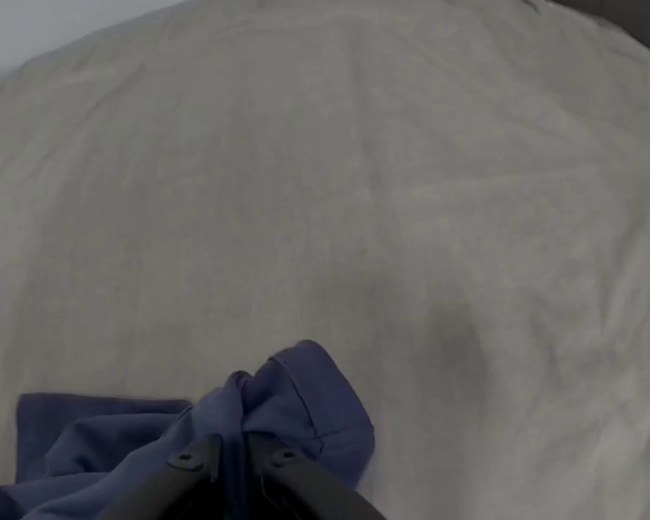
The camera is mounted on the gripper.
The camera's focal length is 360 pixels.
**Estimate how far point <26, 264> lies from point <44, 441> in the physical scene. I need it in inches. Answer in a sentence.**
Measured in 3D, the distance from point <44, 441> to point <26, 264> is 5.6 inches.

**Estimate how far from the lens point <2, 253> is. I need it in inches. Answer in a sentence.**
Point <2, 253> is at a depth of 8.4 inches.

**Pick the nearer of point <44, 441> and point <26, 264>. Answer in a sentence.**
In this photo, of point <44, 441> and point <26, 264>, the one closer to the camera is point <44, 441>.

